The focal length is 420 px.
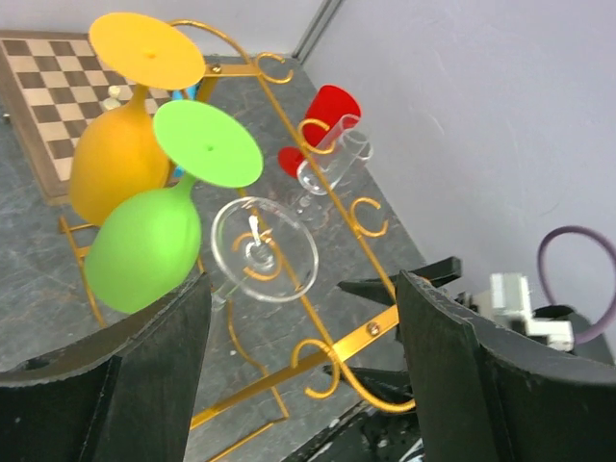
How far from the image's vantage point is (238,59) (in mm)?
892

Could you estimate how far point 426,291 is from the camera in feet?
0.407

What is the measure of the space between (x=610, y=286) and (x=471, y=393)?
770 mm

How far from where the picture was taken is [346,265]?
75.0 centimetres

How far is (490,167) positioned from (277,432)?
0.585 meters

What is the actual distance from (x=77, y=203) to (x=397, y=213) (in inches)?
27.45

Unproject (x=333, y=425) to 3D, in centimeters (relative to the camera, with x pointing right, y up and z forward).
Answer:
(3.6, -27.7, 58.9)

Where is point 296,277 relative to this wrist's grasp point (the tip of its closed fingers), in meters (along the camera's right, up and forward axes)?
(-0.005, -0.010, 0.106)

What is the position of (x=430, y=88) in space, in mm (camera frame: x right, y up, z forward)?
(240, 280, 815)

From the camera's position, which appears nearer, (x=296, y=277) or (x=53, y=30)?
(x=296, y=277)

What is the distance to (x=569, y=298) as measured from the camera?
732mm

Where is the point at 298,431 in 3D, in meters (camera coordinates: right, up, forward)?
(-0.013, -0.271, 0.559)

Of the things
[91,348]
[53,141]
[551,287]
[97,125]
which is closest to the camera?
[91,348]

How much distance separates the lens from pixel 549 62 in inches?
26.12

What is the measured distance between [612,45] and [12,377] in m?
0.786

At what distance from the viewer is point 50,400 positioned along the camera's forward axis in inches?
2.21

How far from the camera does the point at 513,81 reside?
0.707 meters

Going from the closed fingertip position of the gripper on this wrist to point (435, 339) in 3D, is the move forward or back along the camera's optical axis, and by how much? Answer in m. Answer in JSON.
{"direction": "back", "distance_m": 0.045}

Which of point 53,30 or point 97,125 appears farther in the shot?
point 53,30

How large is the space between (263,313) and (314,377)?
0.120m

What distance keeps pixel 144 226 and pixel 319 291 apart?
42.7cm

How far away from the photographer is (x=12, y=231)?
1.662ft

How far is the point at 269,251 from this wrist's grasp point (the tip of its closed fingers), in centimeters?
10.9

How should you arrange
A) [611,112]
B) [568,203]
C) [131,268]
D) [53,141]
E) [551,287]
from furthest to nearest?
[551,287] > [568,203] > [611,112] > [53,141] > [131,268]

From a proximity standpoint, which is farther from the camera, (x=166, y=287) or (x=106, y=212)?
(x=106, y=212)

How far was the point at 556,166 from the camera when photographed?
2.278 ft

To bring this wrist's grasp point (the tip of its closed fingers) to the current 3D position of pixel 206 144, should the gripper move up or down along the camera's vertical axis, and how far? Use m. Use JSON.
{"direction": "up", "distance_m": 0.075}
